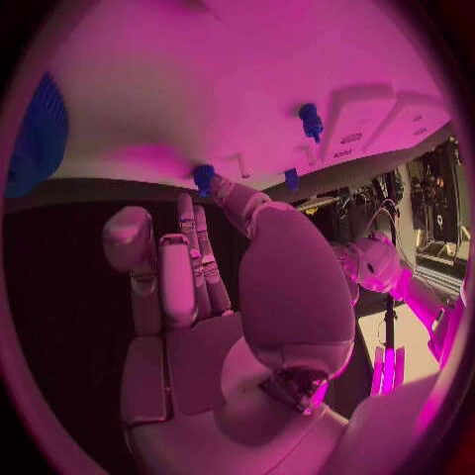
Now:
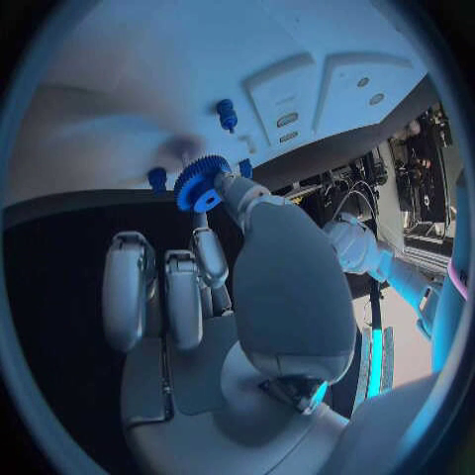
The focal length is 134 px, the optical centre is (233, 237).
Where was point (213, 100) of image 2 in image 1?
[303, 100]
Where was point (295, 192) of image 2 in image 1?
[310, 203]
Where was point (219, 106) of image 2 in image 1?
[305, 110]
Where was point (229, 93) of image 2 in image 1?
[317, 99]
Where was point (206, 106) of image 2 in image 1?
[293, 104]
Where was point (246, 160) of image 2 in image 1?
[293, 170]
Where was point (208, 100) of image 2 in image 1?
[299, 98]
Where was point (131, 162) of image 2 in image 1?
[177, 153]
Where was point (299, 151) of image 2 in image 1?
[339, 167]
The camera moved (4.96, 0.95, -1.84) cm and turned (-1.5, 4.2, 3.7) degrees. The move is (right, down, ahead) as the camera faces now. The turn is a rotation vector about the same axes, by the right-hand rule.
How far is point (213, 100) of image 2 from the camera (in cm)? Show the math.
Match in image 1: (303, 100)
Lens distortion: too large to triangulate
Depth ≈ 8.0 cm
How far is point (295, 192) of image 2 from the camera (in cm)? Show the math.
Match in image 1: (310, 203)
Lens distortion: too large to triangulate
Depth ≈ 137.8 cm
